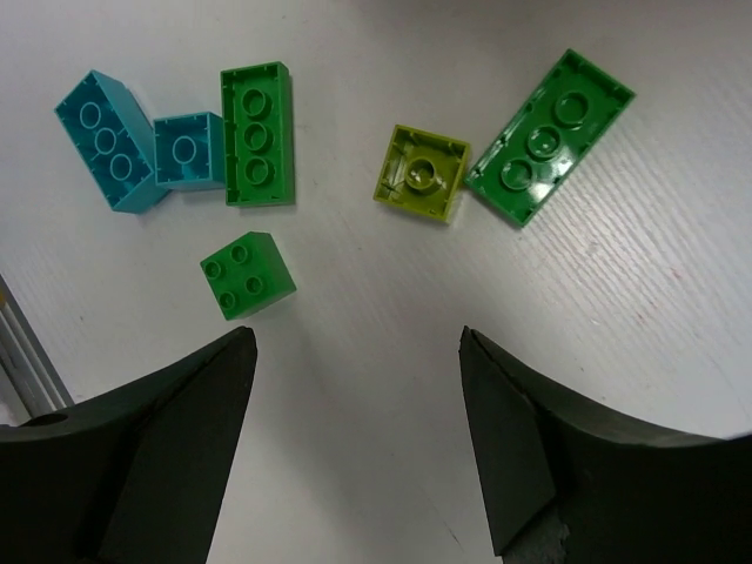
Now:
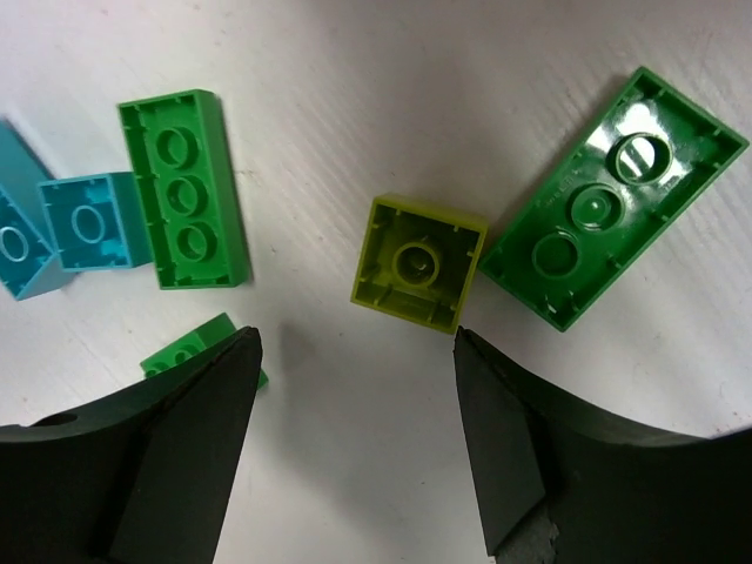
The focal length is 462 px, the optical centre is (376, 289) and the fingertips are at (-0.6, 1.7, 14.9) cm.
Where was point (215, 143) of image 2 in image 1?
[285, 101]
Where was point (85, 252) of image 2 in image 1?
[177, 170]
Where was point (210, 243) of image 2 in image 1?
[270, 172]
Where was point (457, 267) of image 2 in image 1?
[449, 172]
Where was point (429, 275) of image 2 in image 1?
[429, 180]
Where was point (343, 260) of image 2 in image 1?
[366, 188]
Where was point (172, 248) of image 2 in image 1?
[239, 176]
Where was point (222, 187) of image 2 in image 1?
[285, 133]
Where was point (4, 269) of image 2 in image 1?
[108, 186]
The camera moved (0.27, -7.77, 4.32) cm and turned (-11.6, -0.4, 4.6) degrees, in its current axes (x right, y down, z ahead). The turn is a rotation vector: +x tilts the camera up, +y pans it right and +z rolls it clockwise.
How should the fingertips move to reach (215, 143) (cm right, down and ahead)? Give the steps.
Same point in image 1: (285, 101)
Lens distortion: small
Corrected for the turn = (285, 101) rotated by (11.6, 0.4, -4.6) degrees = (258, -10)
Parallax in y = -10 - 143 = -153 px
Pixels from centre = -10 - 289 = -299 px
Depth = (focal length * move down - pixels from centre * move ahead) / parallax = (462 * (-7.77) - (-299) * 4.32) / (-153) = (-3589.74 - (-1291.68)) / (-153) = -2298.06 / (-153) = 15.0 cm
Right of the camera = (x - centre x) * depth / focal length = (215 - 376) * 15.0 / 462 = -5.2 cm
Down from the camera = (y - centre y) * depth / focal length = (143 - 289) * 15.0 / 462 = -4.7 cm
Offset = (right, down, depth) - fingertips = (-5.2, -4.7, 15.0) - (-0.6, 1.7, 14.9) = (-4.6, -6.4, 0.1) cm
Between the fingers? no
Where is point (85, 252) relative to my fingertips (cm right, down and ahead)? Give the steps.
Same point in image 1: (177, 170)
Lens distortion: small
Corrected for the turn = (177, 170) rotated by (11.6, 0.4, -4.6) degrees = (153, 82)
Parallax in y = 82 - 252 = -170 px
Pixels from centre = 82 - 289 = -207 px
Depth = (focal length * move down - pixels from centre * move ahead) / parallax = (462 * (-7.77) - (-207) * 4.32) / (-170) = (-3589.74 - (-894.24)) / (-170) = -2695.5 / (-170) = 15.9 cm
Right of the camera ~ -10.2 cm
Down from the camera ~ -1.3 cm
Offset = (right, down, depth) - fingertips = (-10.2, -1.3, 15.9) - (-0.6, 1.7, 14.9) = (-9.6, -3.0, 1.0) cm
Between the fingers? no
